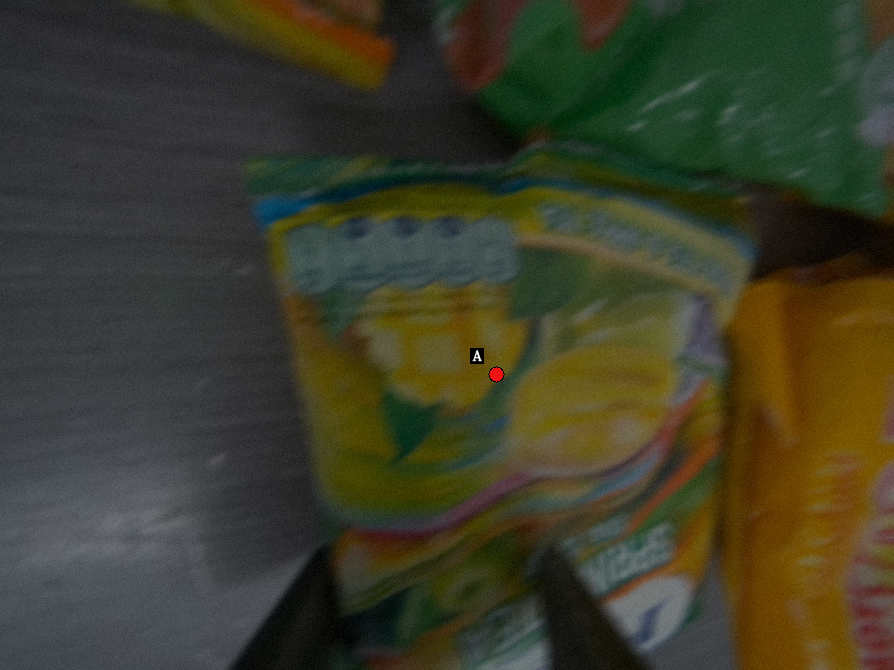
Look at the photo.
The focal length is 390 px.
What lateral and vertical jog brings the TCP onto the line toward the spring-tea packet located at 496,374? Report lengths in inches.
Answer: 0.4 right and 1.8 up
